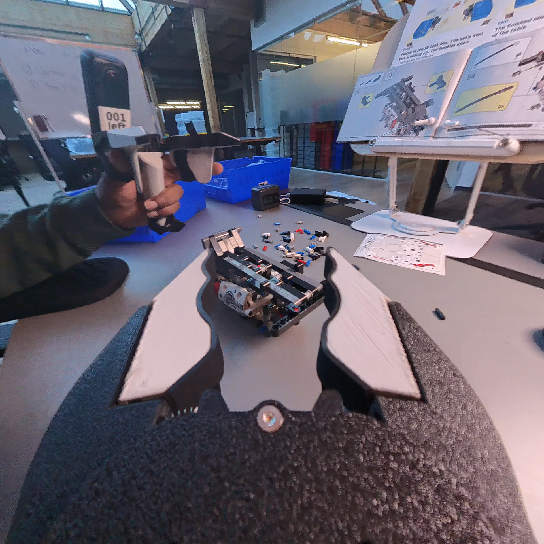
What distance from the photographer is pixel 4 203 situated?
3853 mm

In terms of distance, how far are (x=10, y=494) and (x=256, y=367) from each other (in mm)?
184

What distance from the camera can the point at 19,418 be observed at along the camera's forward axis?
195 millimetres

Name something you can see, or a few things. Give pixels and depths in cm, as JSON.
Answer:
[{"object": "loose pins", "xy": [309, 249], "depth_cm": 42.0}, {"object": "chassis", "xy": [265, 282], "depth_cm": 22.2}, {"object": "booklet stand", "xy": [424, 226], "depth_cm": 46.1}]

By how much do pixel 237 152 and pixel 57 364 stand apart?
4.422m

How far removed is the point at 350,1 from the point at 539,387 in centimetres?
525.2

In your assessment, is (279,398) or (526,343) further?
(526,343)

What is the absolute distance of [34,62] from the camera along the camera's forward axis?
1620mm

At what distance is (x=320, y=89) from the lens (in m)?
4.368

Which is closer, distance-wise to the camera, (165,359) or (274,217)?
(165,359)

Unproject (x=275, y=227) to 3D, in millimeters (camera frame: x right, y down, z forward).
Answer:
(8, -107, 543)

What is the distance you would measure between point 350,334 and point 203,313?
5.3 cm

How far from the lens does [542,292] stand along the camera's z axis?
0.294m

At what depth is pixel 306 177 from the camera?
447.8 centimetres

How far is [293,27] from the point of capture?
4219 mm

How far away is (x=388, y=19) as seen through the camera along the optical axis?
134.30 inches

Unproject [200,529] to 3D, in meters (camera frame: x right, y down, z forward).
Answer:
(-0.012, 0.042, 0.038)

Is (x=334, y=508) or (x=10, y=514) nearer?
(x=334, y=508)
